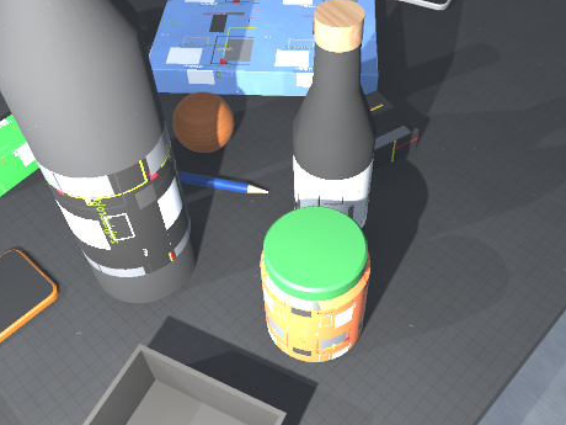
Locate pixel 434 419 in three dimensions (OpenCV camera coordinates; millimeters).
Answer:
(110, 150, 433)

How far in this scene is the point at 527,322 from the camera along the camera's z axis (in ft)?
1.57

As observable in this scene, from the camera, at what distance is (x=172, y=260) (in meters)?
0.48

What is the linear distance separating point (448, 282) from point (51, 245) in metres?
0.35

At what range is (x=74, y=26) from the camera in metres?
0.31

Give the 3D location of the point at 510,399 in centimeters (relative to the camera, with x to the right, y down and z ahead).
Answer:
(44.9, 37.0, 117.4)

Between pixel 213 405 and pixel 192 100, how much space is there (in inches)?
11.03

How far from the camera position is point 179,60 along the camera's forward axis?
64.9 centimetres

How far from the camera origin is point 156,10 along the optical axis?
0.77m

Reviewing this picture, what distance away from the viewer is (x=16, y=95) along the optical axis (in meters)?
0.34

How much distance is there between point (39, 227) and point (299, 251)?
279mm

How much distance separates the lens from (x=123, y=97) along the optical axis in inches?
13.78

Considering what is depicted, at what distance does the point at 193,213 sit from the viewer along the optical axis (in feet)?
1.83

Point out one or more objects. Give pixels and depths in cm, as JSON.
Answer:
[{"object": "box", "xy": [251, 36], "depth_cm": 67.3}, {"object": "pen", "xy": [219, 184], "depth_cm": 57.0}, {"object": "bottle", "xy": [85, 101], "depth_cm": 33.6}]
